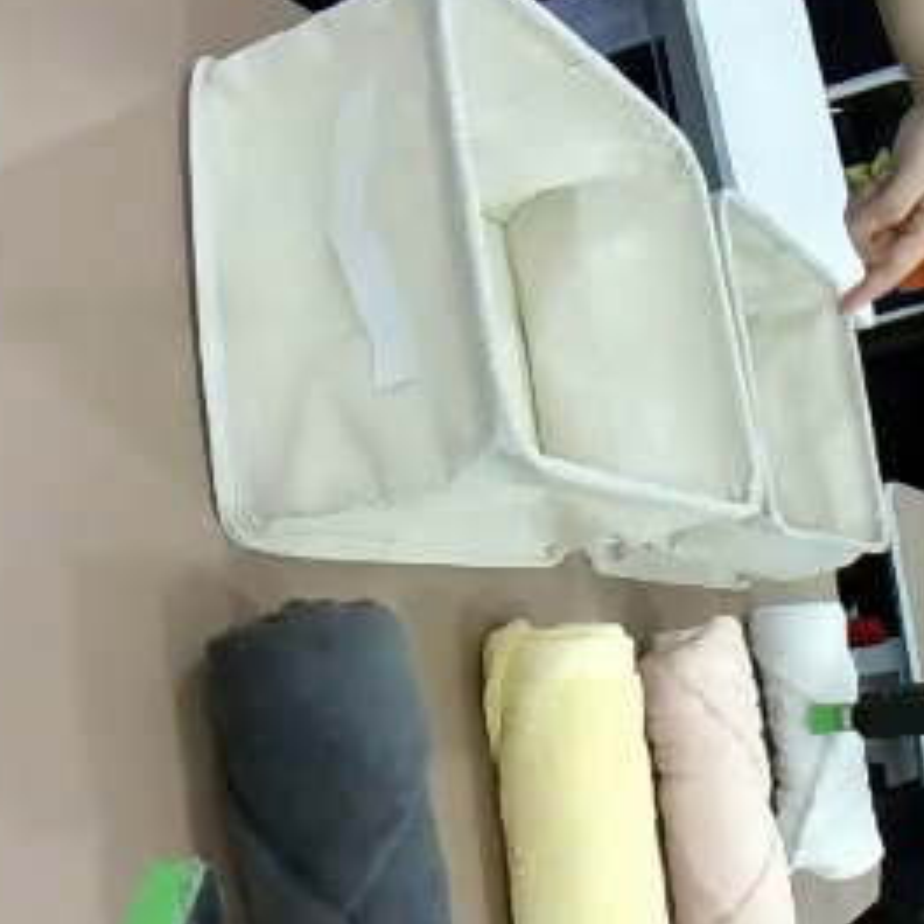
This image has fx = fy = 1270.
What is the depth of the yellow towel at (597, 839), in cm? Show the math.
Physical size ≈ 7.2 cm
Edges: (508, 847), (654, 834)
Size in pixels = √((654 - 508)² + (847 - 834)²) = 147 px
Depth = focal length × physical size / size in pixels = 1270 × 7.2 / 147 = 62.2 cm
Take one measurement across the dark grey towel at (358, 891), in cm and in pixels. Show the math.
Physical size ≈ 7.3 cm
Edges: (249, 916), (444, 872)
Size in pixels = √((444 - 249)² + (916 - 872)²) = 200 px
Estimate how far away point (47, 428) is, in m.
0.412
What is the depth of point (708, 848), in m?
0.743
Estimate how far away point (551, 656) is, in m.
0.600
